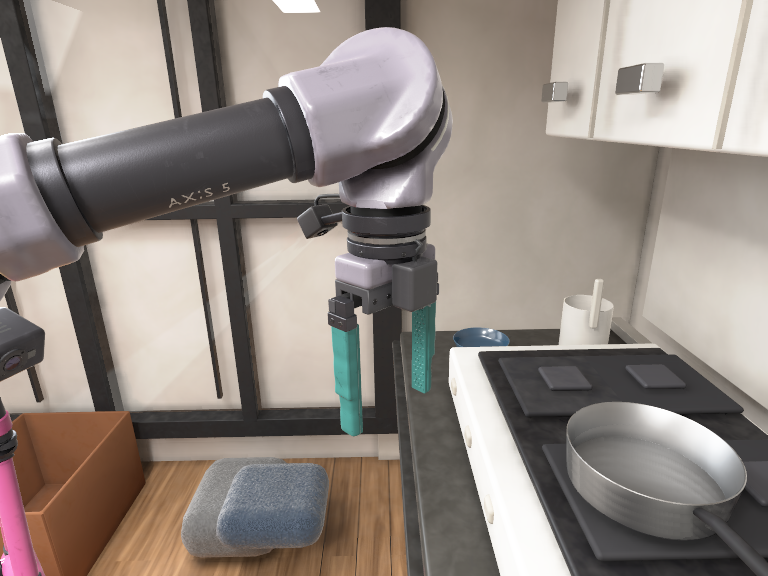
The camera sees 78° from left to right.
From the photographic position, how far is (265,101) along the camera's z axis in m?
0.305

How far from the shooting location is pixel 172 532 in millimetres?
2077

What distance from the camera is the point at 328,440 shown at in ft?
8.157

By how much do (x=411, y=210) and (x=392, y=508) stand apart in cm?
212.0

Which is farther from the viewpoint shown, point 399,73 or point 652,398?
point 652,398

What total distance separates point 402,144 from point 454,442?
1.024m

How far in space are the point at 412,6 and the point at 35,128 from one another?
1529 mm

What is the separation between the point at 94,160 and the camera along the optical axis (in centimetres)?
26.6

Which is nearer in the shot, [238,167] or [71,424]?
[238,167]

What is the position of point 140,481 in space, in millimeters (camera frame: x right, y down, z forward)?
(-1177, 935, 2307)

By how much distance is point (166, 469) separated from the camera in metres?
2.455

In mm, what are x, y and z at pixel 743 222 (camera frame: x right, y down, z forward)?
(989, -180, 1313)

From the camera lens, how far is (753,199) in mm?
1277

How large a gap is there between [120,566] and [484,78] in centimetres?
243.6

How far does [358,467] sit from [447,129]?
2.345m

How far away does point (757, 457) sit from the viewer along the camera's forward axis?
891mm

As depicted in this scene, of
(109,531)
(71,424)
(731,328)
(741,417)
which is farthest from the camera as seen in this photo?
(71,424)

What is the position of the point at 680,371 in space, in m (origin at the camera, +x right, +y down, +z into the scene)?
(0.741, 0.209, 1.194)

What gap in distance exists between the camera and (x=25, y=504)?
2210mm

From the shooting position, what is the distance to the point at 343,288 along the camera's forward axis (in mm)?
373

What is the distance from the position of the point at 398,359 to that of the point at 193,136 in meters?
1.475

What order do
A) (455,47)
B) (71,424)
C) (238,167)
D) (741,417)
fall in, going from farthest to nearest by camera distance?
1. (71,424)
2. (455,47)
3. (741,417)
4. (238,167)

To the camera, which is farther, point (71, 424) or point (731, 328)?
point (71, 424)
